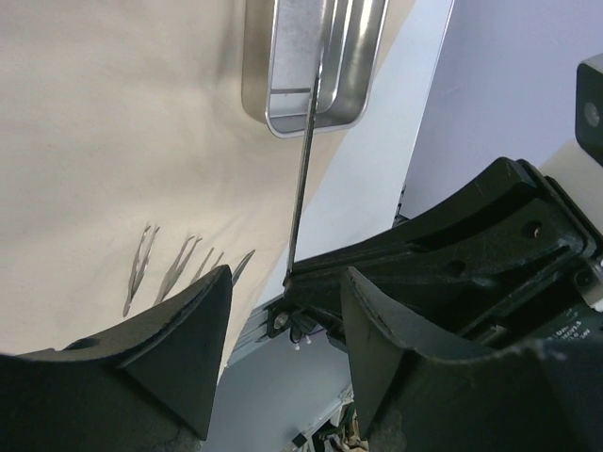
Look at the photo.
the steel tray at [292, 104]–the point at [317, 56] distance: 6 cm.
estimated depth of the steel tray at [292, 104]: 40 cm.
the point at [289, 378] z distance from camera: 71 cm.
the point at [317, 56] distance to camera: 40 cm.
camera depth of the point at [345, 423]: 133 cm.
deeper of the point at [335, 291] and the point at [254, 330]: The point at [254, 330].
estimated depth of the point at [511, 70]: 59 cm.
